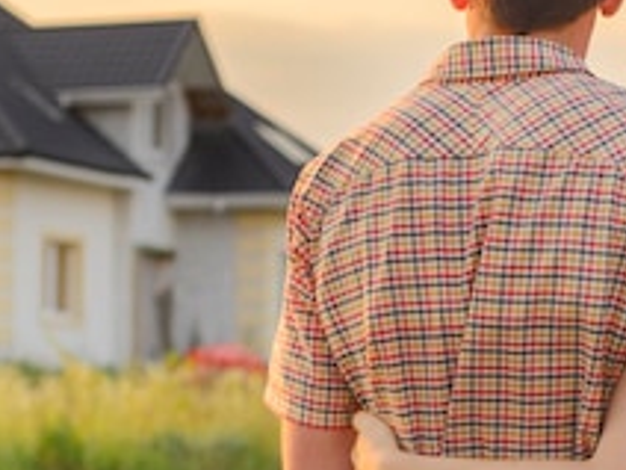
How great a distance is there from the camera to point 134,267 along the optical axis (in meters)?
31.9

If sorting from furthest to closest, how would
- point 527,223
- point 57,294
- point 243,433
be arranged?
point 57,294 > point 243,433 > point 527,223

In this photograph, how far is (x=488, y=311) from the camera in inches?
122

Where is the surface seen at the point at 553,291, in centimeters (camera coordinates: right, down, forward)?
(34, 8, 305)

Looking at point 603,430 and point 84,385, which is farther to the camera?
point 84,385

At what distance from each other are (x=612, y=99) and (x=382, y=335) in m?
0.48

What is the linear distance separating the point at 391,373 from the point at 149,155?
2863 centimetres

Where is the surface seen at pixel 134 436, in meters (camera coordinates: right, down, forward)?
(-1.25, 1.41, 15.33)

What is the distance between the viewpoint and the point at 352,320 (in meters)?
3.21

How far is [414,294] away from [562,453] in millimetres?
311

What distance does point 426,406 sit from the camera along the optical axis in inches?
126

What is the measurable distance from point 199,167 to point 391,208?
97.6ft

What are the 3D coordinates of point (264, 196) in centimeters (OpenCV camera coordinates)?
(-71, -56, 3197)

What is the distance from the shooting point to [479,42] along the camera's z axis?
3228mm

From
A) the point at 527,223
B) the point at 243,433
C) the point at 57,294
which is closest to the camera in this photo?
the point at 527,223

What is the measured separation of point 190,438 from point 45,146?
12889 mm

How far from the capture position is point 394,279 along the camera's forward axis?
10.3ft

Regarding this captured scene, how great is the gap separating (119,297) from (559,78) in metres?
28.4

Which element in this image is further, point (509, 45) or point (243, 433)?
point (243, 433)

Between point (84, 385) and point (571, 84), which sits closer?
point (571, 84)

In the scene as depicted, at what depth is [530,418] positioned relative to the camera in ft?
10.3

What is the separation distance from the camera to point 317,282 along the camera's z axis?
10.7 feet

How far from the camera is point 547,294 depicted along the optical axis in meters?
3.05
